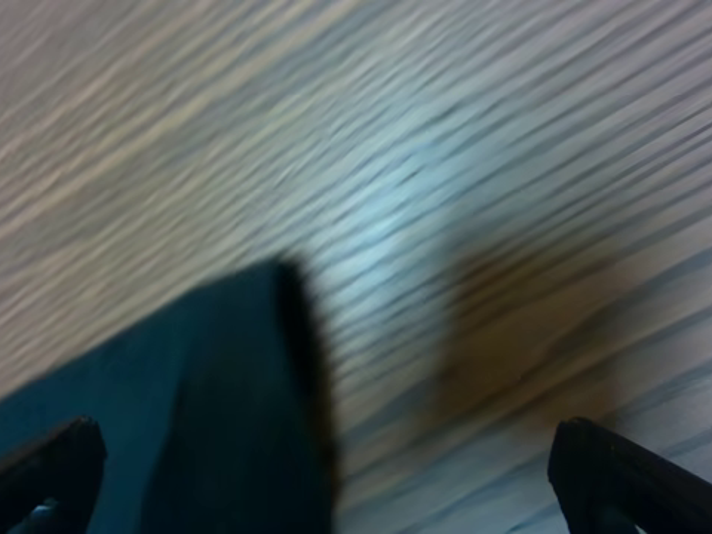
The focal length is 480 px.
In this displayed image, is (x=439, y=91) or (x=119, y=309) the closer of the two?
(x=439, y=91)

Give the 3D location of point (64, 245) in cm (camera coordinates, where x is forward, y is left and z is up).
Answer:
(14.0, 8.8, 0.6)

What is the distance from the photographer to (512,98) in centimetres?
11.1

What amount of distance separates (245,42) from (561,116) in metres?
0.081

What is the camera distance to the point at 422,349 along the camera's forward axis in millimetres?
117

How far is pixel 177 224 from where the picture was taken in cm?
13.1

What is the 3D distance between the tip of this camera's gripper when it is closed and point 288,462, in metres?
0.037

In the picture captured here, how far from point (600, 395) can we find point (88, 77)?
160mm

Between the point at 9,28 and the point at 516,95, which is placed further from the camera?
the point at 9,28

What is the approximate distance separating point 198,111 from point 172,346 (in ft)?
0.214

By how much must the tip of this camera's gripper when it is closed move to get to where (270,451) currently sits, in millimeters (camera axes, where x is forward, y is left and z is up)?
(32, 17, -15)

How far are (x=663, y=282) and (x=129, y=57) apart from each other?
147 mm

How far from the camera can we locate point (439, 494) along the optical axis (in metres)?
0.117

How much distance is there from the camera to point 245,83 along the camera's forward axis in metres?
0.126

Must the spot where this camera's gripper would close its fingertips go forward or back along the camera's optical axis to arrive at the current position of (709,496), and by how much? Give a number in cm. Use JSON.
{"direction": "back", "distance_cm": 3.0}

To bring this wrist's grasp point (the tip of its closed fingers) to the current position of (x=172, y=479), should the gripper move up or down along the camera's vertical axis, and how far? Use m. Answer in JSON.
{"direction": "down", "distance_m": 0.026}

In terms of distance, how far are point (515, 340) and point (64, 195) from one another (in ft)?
0.436

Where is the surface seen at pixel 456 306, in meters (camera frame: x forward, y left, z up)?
(0.115, -0.023, -0.009)

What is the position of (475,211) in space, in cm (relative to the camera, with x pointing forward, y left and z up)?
(11.4, -2.8, 1.3)

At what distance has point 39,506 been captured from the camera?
0.073 metres

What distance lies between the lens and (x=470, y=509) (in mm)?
115

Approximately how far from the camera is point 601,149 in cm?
10.8

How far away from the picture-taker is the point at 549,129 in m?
0.110

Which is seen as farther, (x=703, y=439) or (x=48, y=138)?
(x=48, y=138)

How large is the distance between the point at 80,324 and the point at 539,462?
13.0 centimetres
